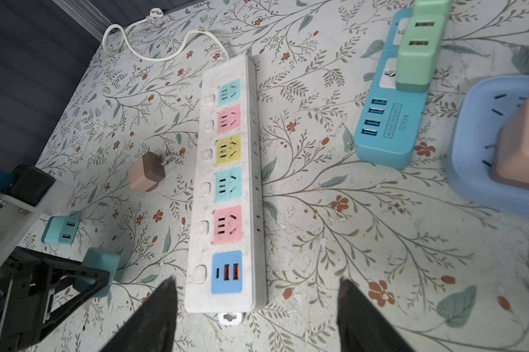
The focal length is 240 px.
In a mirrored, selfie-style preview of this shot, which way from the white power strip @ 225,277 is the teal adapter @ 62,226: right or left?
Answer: Right
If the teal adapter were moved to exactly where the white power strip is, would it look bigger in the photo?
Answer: Yes
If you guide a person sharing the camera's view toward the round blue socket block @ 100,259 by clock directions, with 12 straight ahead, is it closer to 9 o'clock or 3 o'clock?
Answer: 9 o'clock
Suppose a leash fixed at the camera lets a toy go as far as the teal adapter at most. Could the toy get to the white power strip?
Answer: Yes
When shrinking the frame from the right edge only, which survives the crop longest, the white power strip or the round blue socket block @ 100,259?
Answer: The round blue socket block
